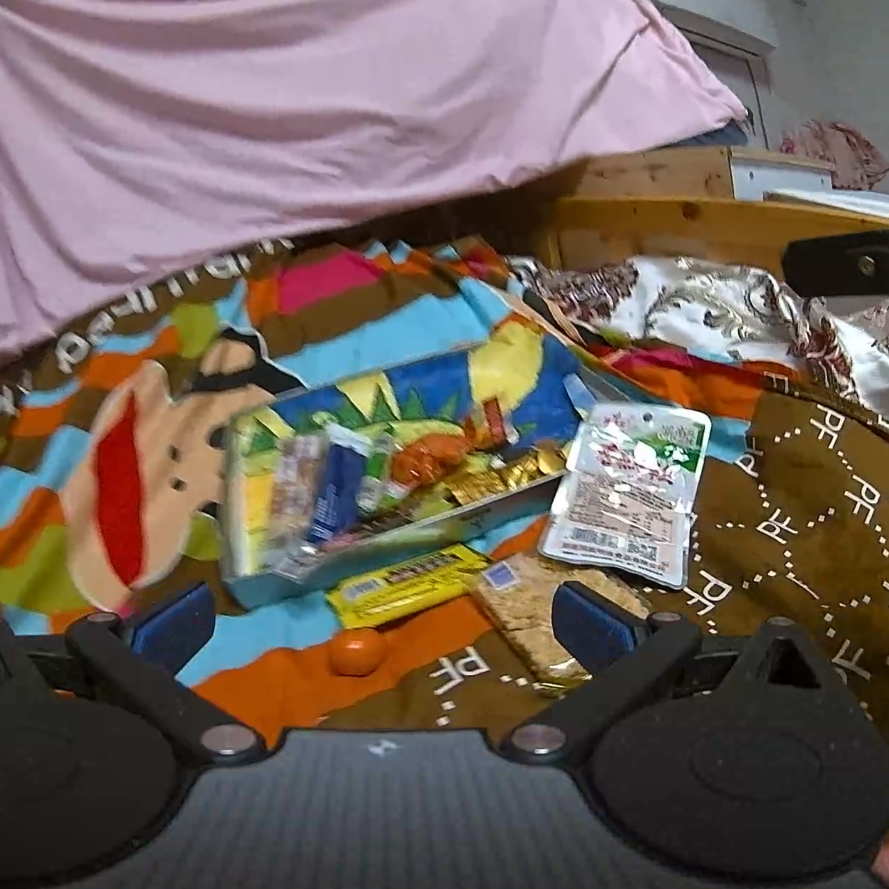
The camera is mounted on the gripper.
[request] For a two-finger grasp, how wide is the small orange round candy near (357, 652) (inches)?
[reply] Roughly 1.4 in.
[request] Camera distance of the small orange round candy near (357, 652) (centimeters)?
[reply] Maybe 29.7 cm.
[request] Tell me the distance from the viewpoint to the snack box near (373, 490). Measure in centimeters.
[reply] Roughly 39.6 cm.
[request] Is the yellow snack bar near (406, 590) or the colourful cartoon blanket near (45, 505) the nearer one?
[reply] That would be the yellow snack bar.
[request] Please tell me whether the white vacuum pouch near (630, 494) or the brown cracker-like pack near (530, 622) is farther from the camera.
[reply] My answer is the white vacuum pouch.
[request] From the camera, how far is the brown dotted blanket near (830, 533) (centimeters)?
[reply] Maybe 25.2 cm.
